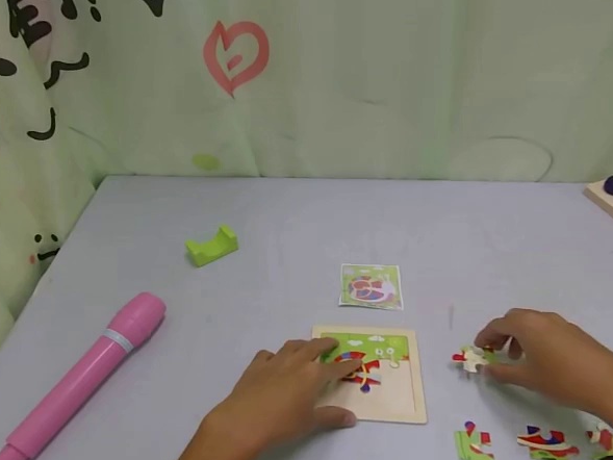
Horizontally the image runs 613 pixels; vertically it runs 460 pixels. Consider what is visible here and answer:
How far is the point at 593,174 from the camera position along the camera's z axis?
69.6cm

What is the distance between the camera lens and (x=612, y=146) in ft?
2.183

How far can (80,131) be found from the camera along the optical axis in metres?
0.709

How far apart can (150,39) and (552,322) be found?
529 millimetres

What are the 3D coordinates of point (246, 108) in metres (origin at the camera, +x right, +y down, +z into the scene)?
(-0.081, -0.181, 0.663)

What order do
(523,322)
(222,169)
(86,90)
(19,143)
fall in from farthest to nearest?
(222,169) > (86,90) > (19,143) > (523,322)

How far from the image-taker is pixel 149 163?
0.760 m

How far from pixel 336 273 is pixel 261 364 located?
18.4 cm

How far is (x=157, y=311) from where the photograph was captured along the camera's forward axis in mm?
568

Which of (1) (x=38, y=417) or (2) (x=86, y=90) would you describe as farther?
(2) (x=86, y=90)

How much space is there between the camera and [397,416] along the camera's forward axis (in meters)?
0.496

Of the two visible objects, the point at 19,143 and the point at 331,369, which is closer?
the point at 331,369

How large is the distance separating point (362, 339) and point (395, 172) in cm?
29.4

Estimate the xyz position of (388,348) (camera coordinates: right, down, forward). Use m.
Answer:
(0.084, 0.137, 0.547)

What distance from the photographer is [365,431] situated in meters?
0.489

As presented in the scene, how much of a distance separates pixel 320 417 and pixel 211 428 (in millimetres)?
115

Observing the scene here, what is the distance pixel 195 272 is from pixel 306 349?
0.696 feet

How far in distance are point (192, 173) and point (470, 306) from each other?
0.447 m

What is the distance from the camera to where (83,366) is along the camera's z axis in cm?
50.3

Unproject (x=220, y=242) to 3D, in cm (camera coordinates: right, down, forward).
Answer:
(-11.0, 1.7, 64.0)

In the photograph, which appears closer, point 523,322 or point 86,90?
point 523,322

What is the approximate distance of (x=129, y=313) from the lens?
0.552 m

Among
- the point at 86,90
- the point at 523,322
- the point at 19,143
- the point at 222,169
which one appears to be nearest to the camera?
the point at 523,322
